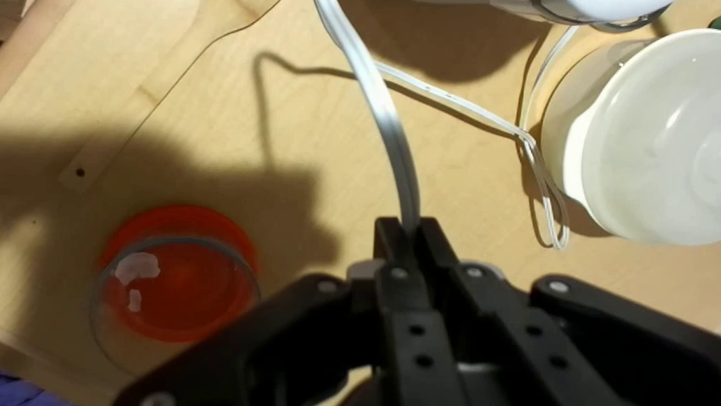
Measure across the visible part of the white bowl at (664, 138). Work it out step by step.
Actual span ≈ 19.5 cm
Edge pixels: (647, 40), (647, 242)
Span in pixels = 242 − 40 = 202 px
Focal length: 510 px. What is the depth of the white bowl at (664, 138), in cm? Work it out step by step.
Depth = focal length × actual span / span in pixels = 510 × 19.5 / 202 = 49.2 cm
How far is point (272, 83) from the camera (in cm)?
49.6
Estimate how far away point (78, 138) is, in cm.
47.3
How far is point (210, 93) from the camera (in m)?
0.486
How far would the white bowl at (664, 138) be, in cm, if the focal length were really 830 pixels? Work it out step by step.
Depth = focal length × actual span / span in pixels = 830 × 19.5 / 202 = 80.1 cm
